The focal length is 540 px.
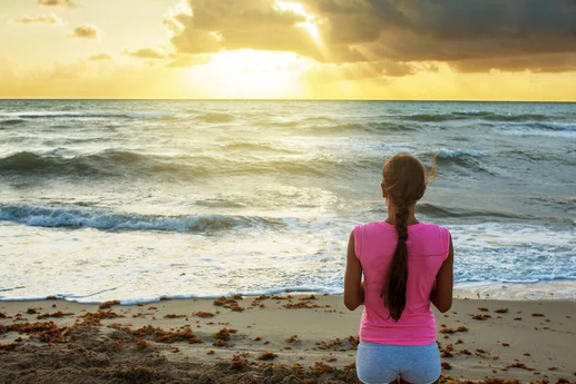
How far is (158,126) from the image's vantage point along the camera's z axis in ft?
135

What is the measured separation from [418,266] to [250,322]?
453cm

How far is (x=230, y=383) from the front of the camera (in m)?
4.44

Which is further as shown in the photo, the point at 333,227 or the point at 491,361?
the point at 333,227

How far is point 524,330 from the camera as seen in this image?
6.18m

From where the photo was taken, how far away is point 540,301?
730 centimetres

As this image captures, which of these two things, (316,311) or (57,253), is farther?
(57,253)

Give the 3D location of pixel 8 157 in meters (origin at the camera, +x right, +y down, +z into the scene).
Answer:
(-11.58, -1.43, 22.72)

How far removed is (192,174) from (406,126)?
2462 centimetres

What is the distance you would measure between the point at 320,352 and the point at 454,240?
19.7 feet

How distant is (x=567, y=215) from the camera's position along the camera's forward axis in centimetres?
1371

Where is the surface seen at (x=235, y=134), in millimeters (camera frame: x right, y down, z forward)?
(-3422, -3793, 35557)

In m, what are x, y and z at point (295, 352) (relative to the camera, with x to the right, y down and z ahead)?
(0.08, 1.63, 5.46)

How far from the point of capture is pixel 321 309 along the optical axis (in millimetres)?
6958

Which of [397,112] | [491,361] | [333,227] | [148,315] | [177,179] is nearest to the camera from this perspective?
[491,361]

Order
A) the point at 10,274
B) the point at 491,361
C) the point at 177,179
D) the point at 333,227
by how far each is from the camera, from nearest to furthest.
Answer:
the point at 491,361
the point at 10,274
the point at 333,227
the point at 177,179

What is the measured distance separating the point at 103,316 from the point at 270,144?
23867 millimetres

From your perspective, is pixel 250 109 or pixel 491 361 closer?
pixel 491 361

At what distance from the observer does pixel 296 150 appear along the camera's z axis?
89.8 ft

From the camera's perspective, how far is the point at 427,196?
17.1m

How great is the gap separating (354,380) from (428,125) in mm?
41140

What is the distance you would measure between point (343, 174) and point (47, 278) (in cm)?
1435

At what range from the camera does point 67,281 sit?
824 cm
